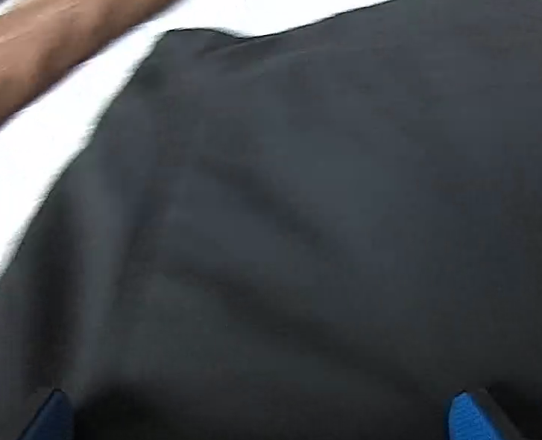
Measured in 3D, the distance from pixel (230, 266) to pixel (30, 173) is 198 mm.
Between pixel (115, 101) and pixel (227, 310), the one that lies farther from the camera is pixel (115, 101).
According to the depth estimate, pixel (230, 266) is 139 mm from the camera.
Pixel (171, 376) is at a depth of 117 mm.
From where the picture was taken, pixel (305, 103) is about 197 mm away.
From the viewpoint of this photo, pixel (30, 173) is 269 mm away.
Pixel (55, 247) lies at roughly 152 mm from the camera.
